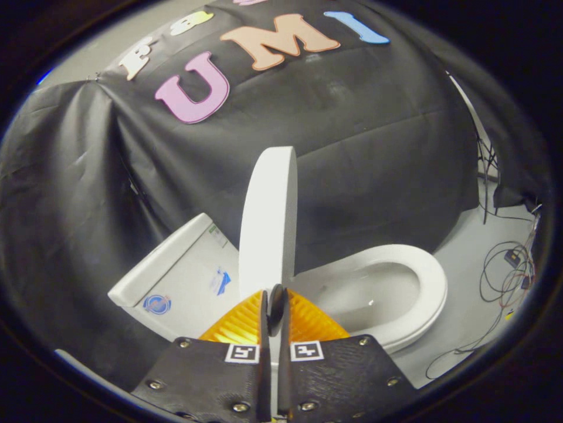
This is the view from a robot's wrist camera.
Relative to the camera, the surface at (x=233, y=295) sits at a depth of 40.1 centimeters.
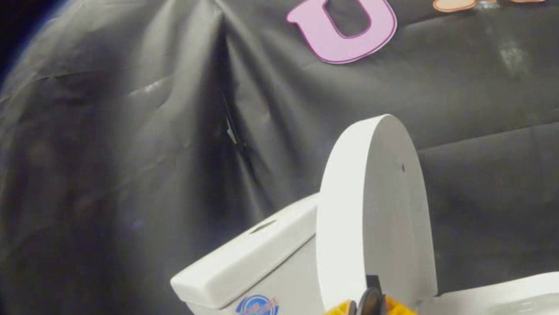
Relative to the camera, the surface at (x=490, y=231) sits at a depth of 47.7 centimeters.
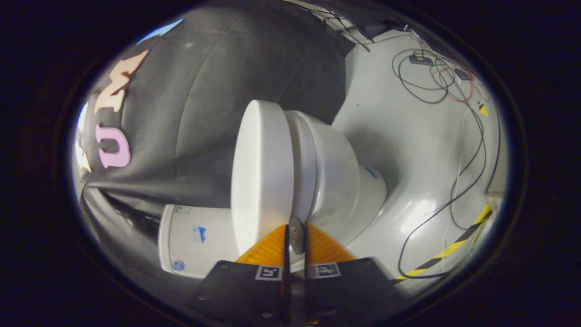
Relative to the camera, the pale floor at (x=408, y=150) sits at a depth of 30.0 centimeters.
